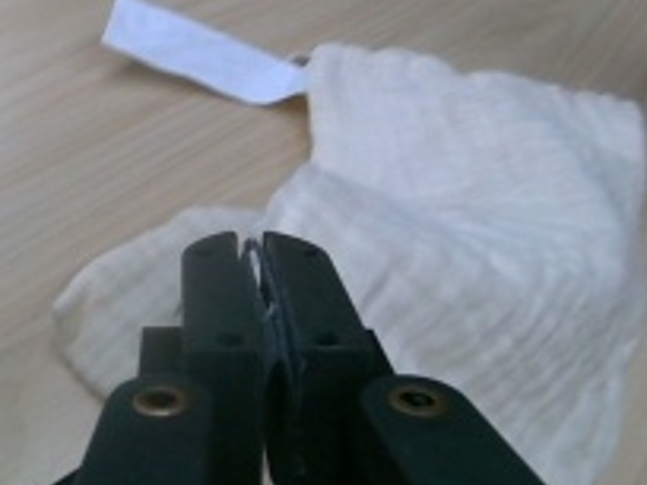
does the spot at pixel <569, 7> exceed 87 cm in distance from the camera
Write 1 for yes and 0 for no. -> 0
Say which is nearer to the lens: the spot at pixel <366, 166> or the spot at pixel <597, 20>. Use a full sentence. -> Depth-wise, of the spot at pixel <366, 166> and the spot at pixel <597, 20>, the nearer is the spot at pixel <366, 166>.
depth of the spot at pixel <277, 312>
Use a full sentence. -> The distance between the lens and the spot at pixel <277, 312> is 9.0 cm.
what depth is the spot at pixel <45, 309> at
Answer in a sentence. -> The distance between the camera and the spot at pixel <45, 309> comes out to 20.6 cm.
As seen in the photo, which lies farther from the camera: the spot at pixel <252, 26> or the spot at pixel <502, 404>? Use a full sentence. -> Between the spot at pixel <252, 26> and the spot at pixel <502, 404>, the more distant from the lens is the spot at pixel <252, 26>.
